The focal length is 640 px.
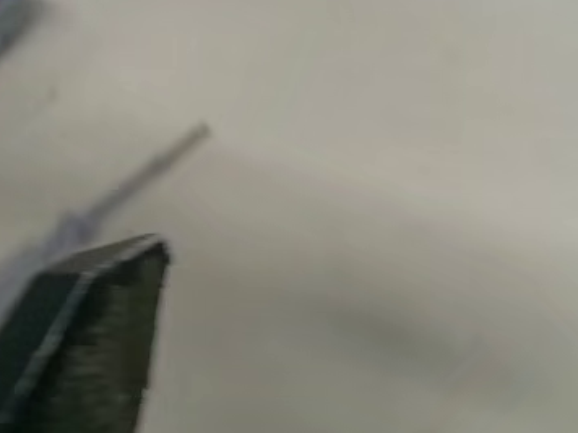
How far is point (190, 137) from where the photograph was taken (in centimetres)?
26.2

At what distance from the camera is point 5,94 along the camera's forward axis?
28.1 cm

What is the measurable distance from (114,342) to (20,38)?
10.76 inches

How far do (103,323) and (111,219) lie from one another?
16.3 cm

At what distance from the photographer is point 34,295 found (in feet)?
0.236

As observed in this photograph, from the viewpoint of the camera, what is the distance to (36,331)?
0.066 m

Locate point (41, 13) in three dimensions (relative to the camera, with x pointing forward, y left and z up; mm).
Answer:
(323, 123, 101)

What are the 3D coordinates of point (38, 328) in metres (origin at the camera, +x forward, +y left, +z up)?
(0.067, 0.026, -0.011)

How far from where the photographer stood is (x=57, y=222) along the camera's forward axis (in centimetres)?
23.2

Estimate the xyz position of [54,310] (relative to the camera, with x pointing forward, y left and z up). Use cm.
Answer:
(6.9, 2.5, -1.0)

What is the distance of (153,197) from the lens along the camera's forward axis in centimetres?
24.0

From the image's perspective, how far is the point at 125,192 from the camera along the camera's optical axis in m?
0.243

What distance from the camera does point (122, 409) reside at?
0.081 meters

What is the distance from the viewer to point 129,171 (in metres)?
0.250

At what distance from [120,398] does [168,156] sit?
183mm
